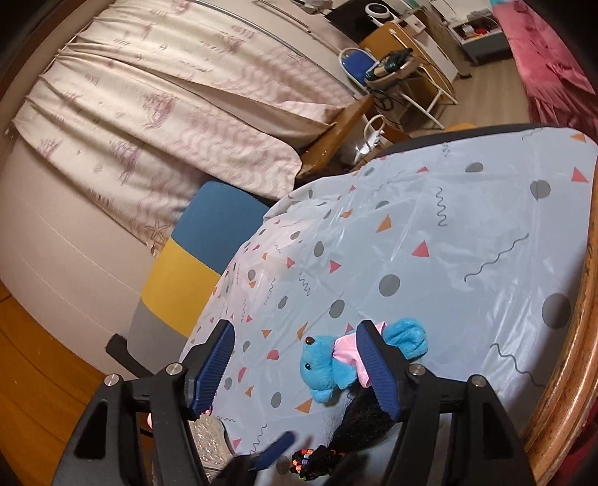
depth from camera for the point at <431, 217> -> Roughly 26.4 centimeters
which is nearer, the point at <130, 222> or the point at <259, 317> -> The point at <259, 317>
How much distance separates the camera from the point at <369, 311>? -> Roughly 27.9 centimeters
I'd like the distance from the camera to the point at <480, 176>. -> Roughly 21.3 centimeters
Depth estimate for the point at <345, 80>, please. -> Roughly 124.3 centimeters
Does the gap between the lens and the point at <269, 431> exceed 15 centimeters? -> Yes
